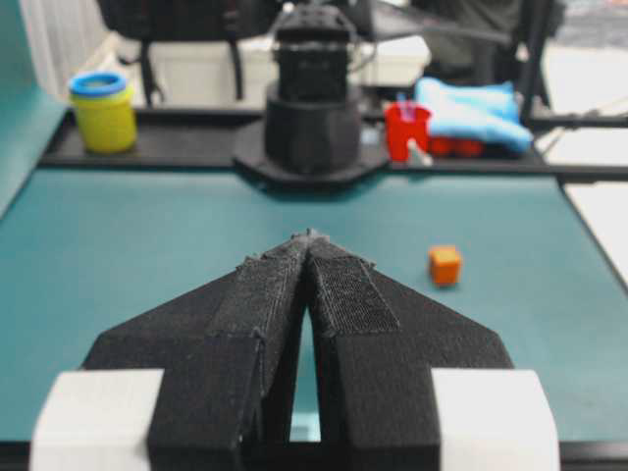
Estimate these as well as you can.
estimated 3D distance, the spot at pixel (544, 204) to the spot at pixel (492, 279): 205 millimeters
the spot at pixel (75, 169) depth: 893 millimeters
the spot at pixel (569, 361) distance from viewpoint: 532 millimeters
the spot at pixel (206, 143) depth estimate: 933 millimeters
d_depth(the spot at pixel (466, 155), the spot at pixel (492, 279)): 256 millimeters
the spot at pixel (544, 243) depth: 708 millimeters
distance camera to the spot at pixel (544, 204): 795 millimeters
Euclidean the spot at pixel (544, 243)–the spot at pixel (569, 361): 206 millimeters
